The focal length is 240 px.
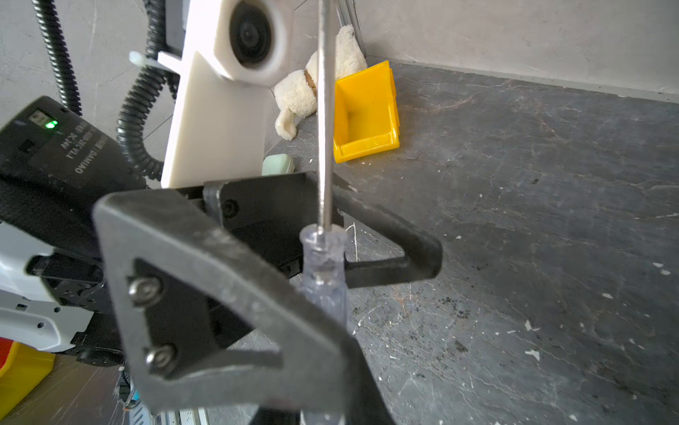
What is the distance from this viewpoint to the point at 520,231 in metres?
0.293

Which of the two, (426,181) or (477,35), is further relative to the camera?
(477,35)

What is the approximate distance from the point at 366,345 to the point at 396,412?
0.067m

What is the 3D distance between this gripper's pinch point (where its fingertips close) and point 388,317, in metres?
0.238

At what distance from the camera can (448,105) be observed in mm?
448

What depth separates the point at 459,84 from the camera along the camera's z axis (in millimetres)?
464

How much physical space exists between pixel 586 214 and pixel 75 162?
0.459 m

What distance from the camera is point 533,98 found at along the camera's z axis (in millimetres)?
382

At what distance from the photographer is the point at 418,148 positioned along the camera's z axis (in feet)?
1.393

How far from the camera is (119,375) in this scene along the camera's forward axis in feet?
1.429

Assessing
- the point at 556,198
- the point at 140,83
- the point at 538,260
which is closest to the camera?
the point at 140,83

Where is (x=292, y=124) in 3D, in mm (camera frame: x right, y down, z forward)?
(-88, -206, 604)

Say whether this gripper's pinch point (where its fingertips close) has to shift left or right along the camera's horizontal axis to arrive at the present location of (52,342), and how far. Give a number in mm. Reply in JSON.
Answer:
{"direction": "left", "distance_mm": 230}

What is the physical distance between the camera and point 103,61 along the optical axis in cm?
44.0

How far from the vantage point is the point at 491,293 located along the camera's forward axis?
27.3 centimetres

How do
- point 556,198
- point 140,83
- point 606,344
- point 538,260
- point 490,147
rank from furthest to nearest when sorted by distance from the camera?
point 490,147
point 556,198
point 538,260
point 606,344
point 140,83

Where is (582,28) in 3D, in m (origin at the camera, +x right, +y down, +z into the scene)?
(0.365, -0.244, 0.339)

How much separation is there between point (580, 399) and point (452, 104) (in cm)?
41.7

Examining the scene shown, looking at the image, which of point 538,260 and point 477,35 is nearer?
point 538,260

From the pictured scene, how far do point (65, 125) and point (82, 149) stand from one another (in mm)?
13

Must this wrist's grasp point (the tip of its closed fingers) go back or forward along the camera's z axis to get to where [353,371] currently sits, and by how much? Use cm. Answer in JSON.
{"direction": "back", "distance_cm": 4.1}

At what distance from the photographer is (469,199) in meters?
0.340

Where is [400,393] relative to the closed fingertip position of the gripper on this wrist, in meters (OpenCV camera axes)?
(0.082, 0.136, 0.166)

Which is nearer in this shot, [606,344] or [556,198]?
[606,344]

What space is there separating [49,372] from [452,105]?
1000mm

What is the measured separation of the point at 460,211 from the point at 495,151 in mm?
113

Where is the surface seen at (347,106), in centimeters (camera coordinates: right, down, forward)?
(4.8, -22.7, 54.9)
